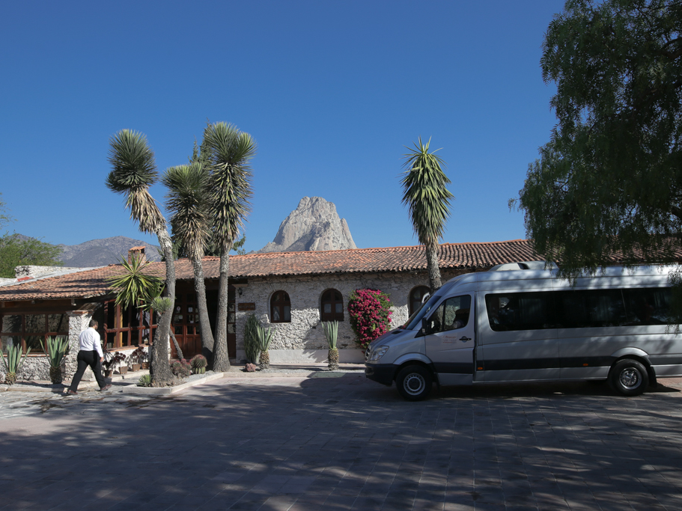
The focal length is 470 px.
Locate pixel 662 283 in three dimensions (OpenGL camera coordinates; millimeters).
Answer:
(6243, -539, -8982)

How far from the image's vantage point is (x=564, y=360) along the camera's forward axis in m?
8.84

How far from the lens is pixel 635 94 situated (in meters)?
4.97

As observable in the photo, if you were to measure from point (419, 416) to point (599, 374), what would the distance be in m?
3.75

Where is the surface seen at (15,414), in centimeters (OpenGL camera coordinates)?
(-626, -305, -917)

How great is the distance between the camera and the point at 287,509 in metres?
4.29

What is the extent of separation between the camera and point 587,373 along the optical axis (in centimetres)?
882

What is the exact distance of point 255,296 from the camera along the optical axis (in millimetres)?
16606

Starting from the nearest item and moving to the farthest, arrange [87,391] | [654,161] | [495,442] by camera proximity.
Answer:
[654,161], [495,442], [87,391]

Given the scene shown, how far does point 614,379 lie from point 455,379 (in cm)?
300

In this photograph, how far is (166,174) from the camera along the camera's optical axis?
1377cm

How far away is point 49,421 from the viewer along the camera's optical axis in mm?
8442

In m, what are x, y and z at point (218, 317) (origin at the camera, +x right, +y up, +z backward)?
(-3.85, -1.95, -14.83)

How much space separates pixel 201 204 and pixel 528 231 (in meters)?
10.7

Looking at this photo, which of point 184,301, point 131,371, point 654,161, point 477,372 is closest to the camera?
point 654,161

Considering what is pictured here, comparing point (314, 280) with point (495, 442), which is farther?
point (314, 280)

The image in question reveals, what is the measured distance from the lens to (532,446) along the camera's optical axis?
5.97m

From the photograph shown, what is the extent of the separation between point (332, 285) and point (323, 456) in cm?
1032

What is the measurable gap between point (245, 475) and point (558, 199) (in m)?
4.94

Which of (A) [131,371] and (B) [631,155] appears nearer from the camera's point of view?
(B) [631,155]

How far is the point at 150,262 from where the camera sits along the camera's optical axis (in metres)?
18.6

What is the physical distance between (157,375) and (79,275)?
8.85 metres
